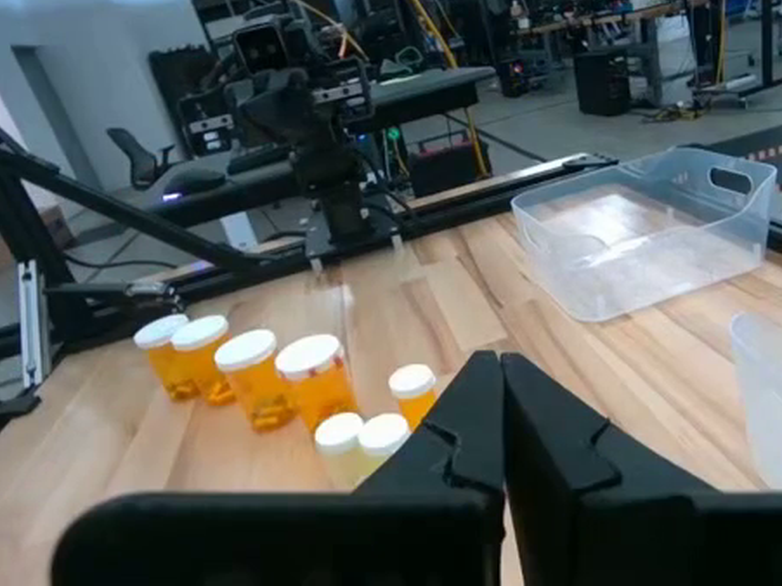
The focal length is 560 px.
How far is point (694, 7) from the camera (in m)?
4.019
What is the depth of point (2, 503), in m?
0.417
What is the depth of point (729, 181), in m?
0.505
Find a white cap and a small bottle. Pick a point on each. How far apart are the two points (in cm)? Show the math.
White cap: pixel (151, 337), depth ≈ 47.3 cm
Small bottle: pixel (198, 340), depth ≈ 44.8 cm
Difference across the image ≈ 5.1 cm
Depth difference = 47.3 - 44.8 = 2.5 cm
Total distance = sqrt(difference across the image^2 + depth difference^2) = sqrt(5.1^2 + 2.5^2) = 5.7 cm
